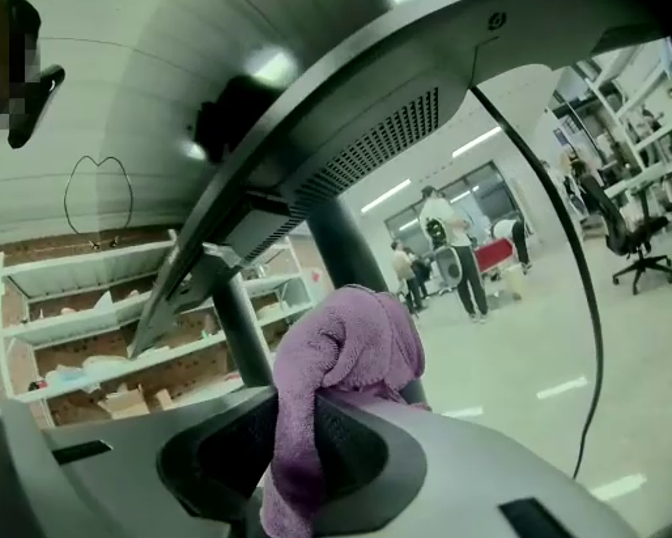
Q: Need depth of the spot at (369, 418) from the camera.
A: 2.6 inches
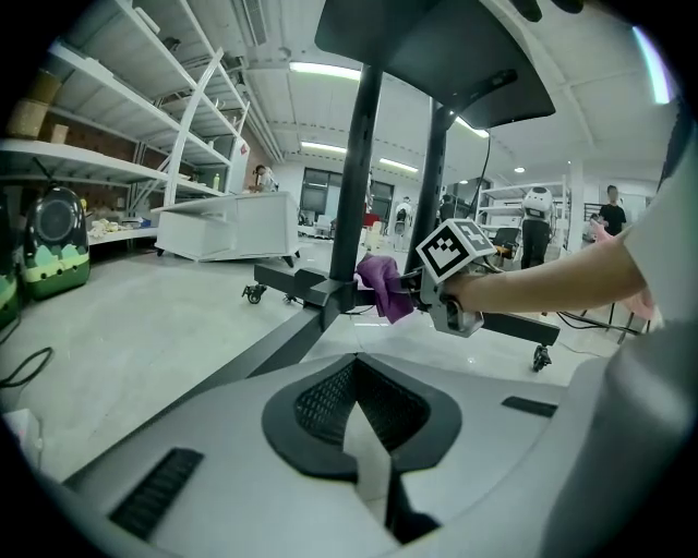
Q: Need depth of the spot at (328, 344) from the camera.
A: 13.3 inches
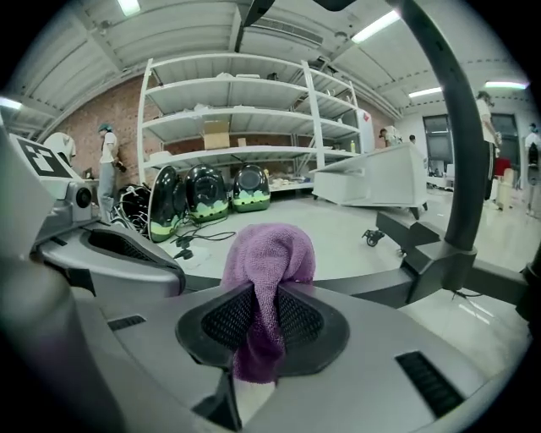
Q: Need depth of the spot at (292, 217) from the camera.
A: 31.4 inches
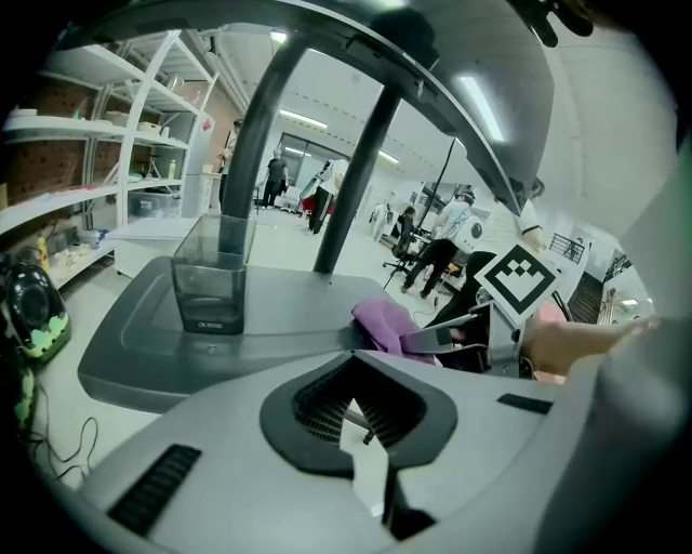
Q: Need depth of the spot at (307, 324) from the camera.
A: 8.4 inches
